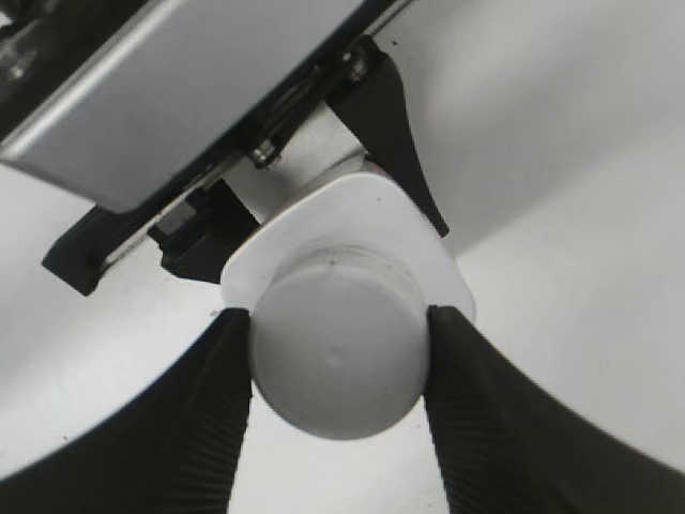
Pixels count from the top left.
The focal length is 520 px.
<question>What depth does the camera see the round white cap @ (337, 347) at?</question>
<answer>It's 10.6 cm away.</answer>
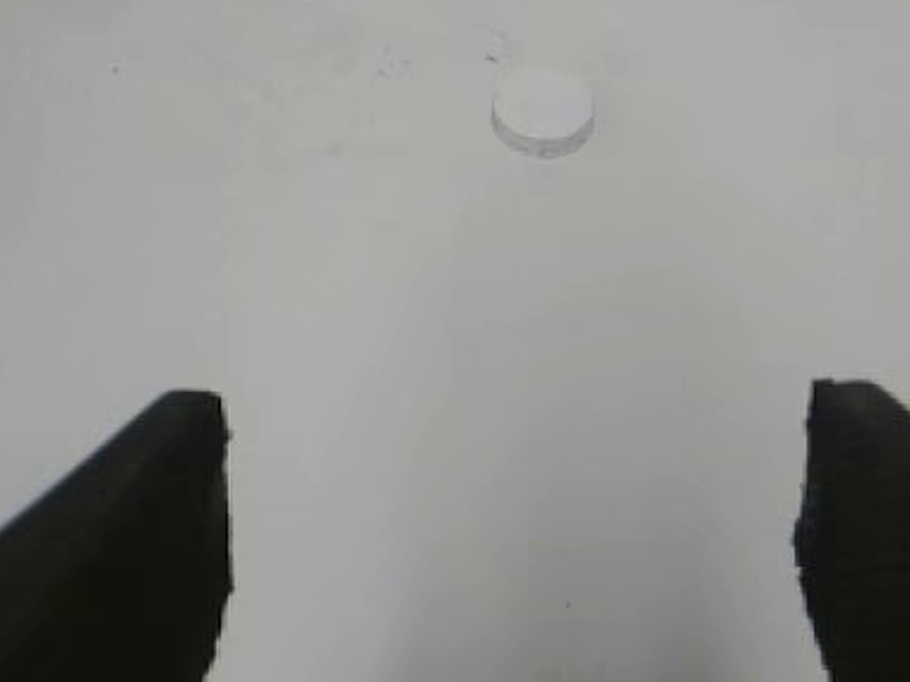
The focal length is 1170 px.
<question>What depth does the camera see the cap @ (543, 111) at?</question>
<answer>It's 44.3 cm away.</answer>
